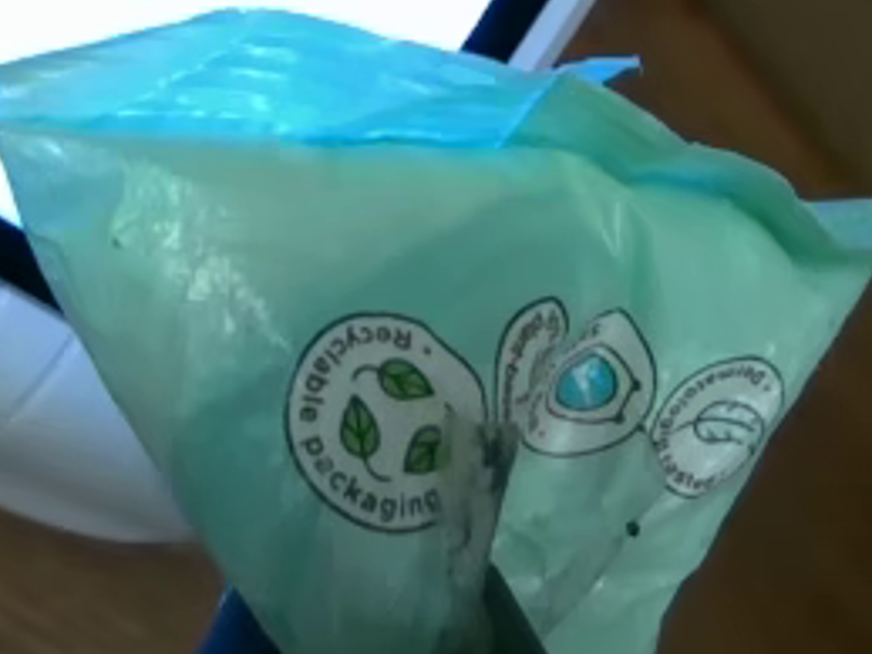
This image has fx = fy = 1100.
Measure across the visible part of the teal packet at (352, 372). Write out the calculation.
True span ≈ 6.5 cm
Edge pixels: (15, 190), (699, 561)
Span in the image = √((699 − 15)² + (561 − 190)²) = 778 px
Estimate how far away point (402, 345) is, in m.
0.076
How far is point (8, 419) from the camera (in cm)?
12.8
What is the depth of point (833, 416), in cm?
30.1
